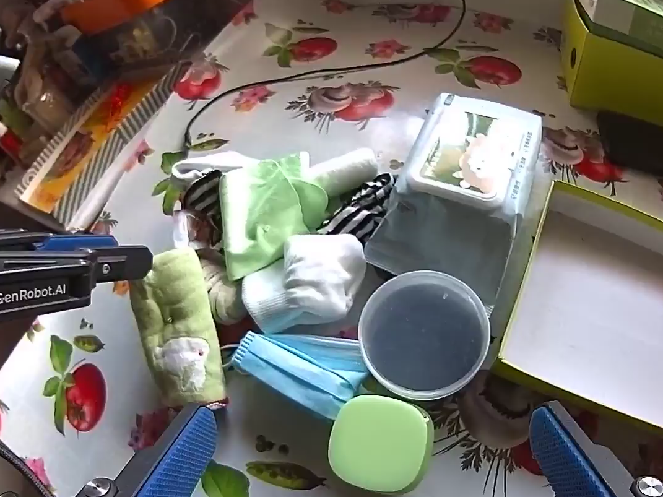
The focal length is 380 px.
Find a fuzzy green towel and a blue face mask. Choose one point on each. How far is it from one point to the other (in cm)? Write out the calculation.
Fuzzy green towel: pixel (179, 322), depth ≈ 23.3 cm
Blue face mask: pixel (303, 371), depth ≈ 22.8 cm
Gap across the image ≈ 9.2 cm
Depth gap = 23.3 - 22.8 = 0.5 cm
Straight-line distance = sqrt(gap across the image^2 + depth gap^2) = sqrt(9.2^2 + 0.5^2) = 9.2 cm
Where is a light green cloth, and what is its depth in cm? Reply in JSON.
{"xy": [263, 213], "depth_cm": 25.6}
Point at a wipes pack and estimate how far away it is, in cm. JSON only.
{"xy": [464, 167], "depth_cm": 23.2}
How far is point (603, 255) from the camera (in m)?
0.260
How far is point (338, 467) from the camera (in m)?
0.176
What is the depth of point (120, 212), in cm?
37.3
